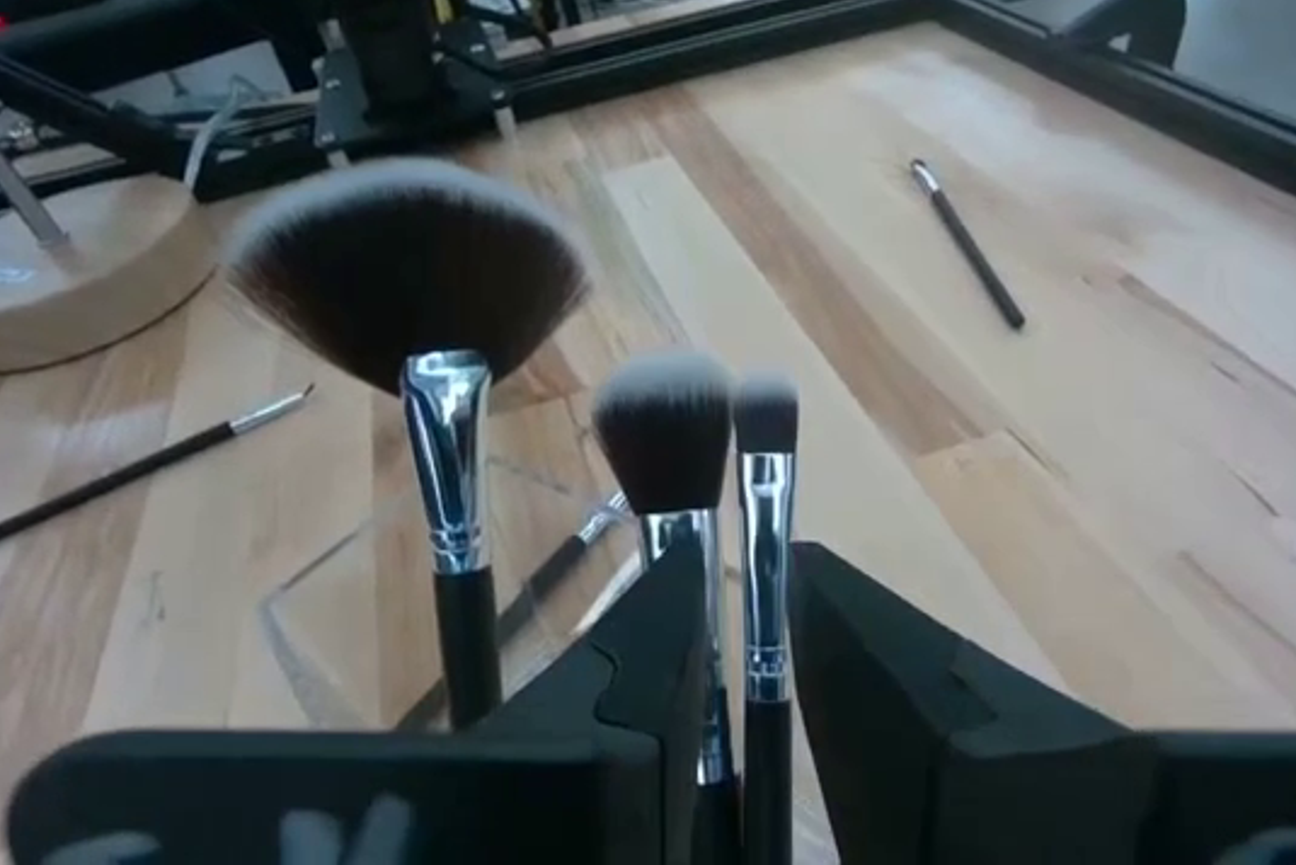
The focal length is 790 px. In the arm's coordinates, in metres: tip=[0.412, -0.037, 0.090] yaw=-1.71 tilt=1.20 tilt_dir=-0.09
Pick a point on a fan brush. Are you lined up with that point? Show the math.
Fan brush: pixel (415, 284)
Where the gripper would land if it went straight down: (753, 642)
Error right in the image ≈ -0.059 m
Error up in the image ≈ 0.061 m
Image right, in the arm's axes = (cos(yaw), sin(yaw)) = (cos(-1.71), sin(-1.71)) = (-0.139, -0.990)
Image up, in the arm's axes = (-sin(yaw), cos(yaw)) = (0.990, -0.139)
Move = error right × image right + error up × image up = -0.059 × (-0.139, -0.990) + 0.061 × (0.990, -0.139) = (0.069, 0.050) m
Goal = tip + move = (0.412, -0.037) + (0.069, 0.050) = (0.481, 0.013) m
Distance to move = √(0.069² + 0.050²) = 0.085 m
Lined up (within 0.02 m)? 0.085 ≥ 0.02, so no
